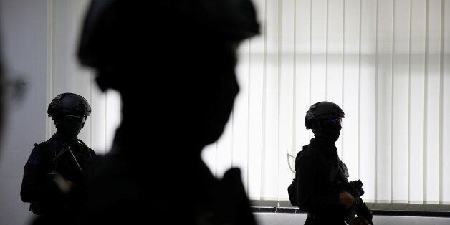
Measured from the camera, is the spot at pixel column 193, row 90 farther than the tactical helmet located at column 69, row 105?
no

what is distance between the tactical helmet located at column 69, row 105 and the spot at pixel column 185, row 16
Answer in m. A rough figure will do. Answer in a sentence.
My estimate is 1.8 m.

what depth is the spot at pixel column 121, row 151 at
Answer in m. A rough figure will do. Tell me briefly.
About 2.9 m.

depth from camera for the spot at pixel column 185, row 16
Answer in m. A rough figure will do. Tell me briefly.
Around 2.9 m.

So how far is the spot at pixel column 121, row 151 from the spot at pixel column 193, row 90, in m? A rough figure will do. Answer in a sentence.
The distance is about 0.4 m.

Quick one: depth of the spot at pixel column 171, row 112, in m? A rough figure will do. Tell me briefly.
Close to 3.0 m.

